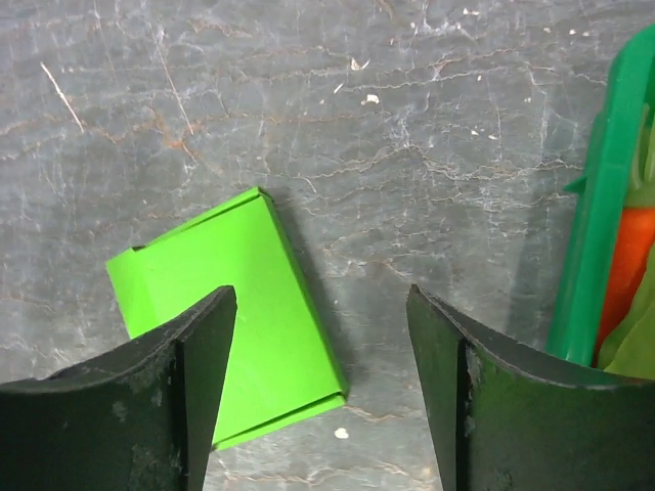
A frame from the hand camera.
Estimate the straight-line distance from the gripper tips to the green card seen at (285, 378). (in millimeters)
The fingertips are 85 mm from the green card seen at (285, 378).
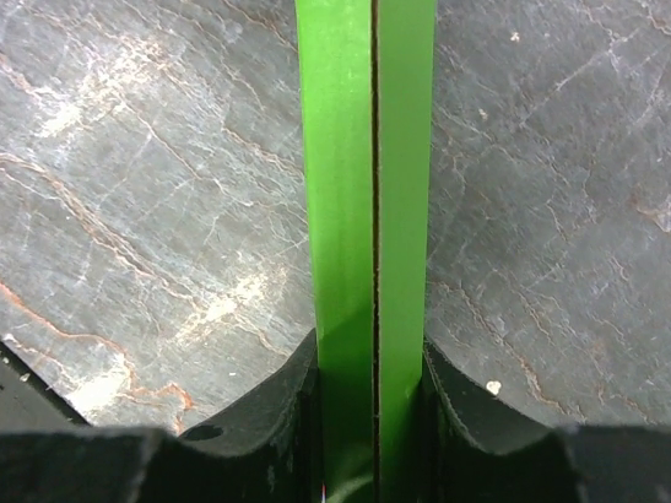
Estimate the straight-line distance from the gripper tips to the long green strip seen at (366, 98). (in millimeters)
The fingertips are 84 mm from the long green strip seen at (366, 98).
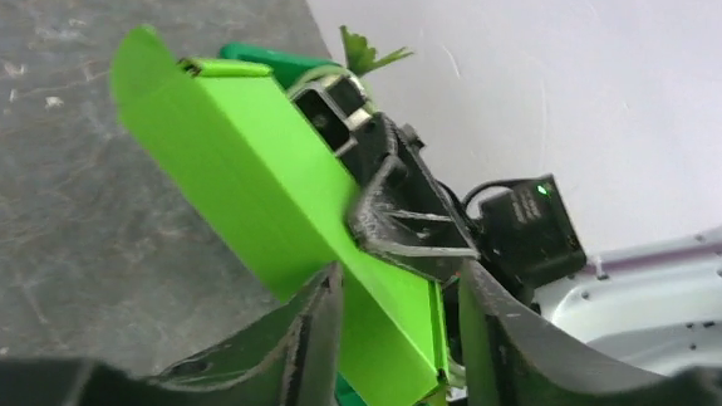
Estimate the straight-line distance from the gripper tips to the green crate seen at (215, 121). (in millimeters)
The fingertips are 69 mm from the green crate seen at (215, 121).
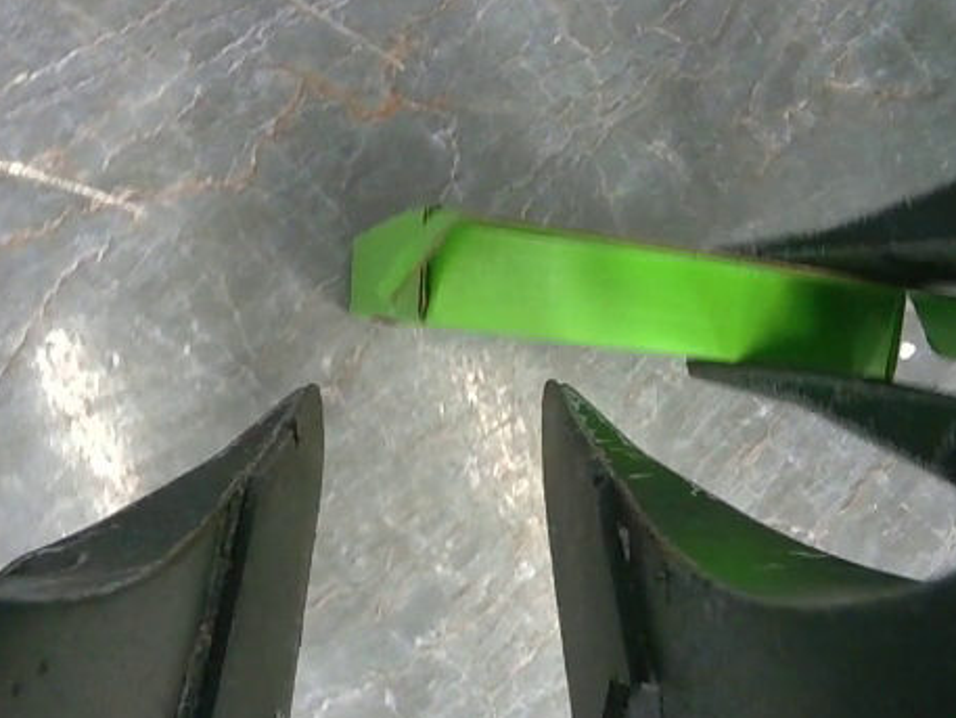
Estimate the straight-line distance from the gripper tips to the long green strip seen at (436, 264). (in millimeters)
The fingertips are 34 mm from the long green strip seen at (436, 264).
